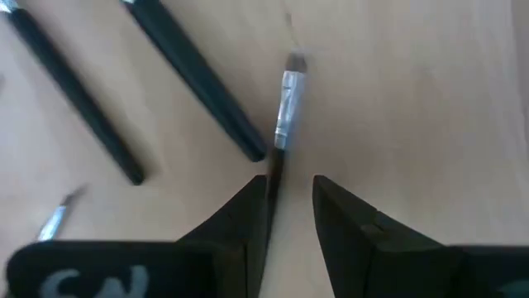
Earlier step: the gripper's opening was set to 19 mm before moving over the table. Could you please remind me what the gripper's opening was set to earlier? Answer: 19 mm
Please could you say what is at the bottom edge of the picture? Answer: The black gripper
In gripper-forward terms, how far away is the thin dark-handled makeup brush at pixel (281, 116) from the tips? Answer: 0.4 in
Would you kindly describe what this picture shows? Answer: A close-up view of several slender, dark items lying on a pale surface, with black gripper parts along the bottom edge.
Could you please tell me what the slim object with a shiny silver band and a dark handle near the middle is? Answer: It looks like a small, thin brush.
